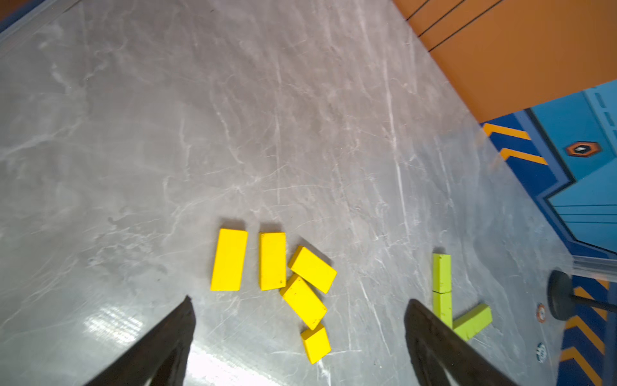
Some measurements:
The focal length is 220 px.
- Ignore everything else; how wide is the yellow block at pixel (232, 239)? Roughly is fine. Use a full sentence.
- The span of the yellow block at pixel (232, 239) from edge to edge is 3 centimeters.
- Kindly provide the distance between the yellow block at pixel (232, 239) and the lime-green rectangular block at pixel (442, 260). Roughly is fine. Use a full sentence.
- In the real scene, the yellow block at pixel (232, 239) and the lime-green rectangular block at pixel (442, 260) are separated by 36 centimeters, point to point.
